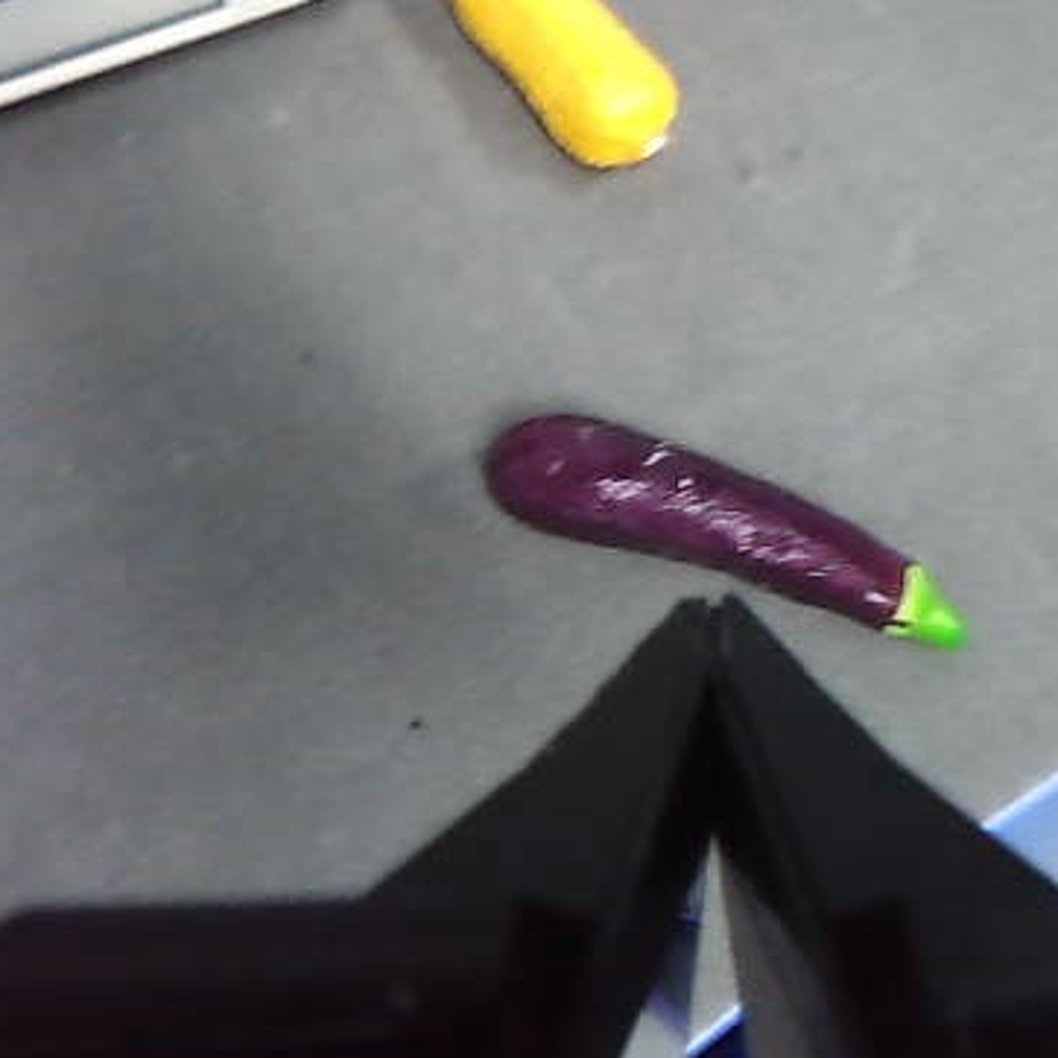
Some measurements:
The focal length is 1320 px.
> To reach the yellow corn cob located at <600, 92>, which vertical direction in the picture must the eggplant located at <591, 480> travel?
up
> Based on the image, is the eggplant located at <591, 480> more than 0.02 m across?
yes
